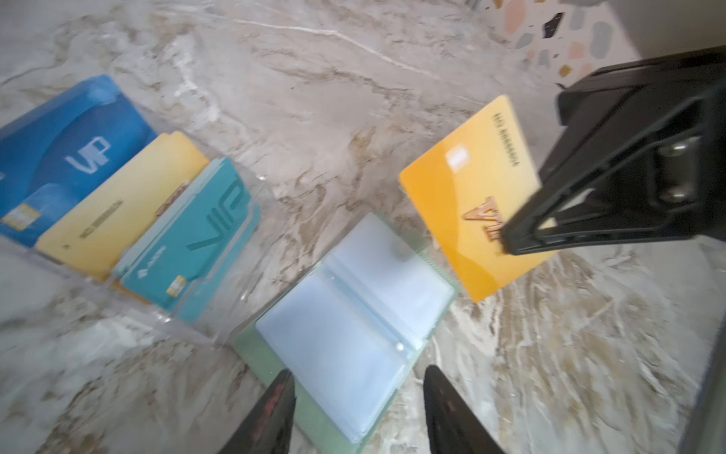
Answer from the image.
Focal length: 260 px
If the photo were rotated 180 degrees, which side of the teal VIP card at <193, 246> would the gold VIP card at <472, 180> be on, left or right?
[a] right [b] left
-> b
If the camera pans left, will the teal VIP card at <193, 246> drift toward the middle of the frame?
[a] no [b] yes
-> b
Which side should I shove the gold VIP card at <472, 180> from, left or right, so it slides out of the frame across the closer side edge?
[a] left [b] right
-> a
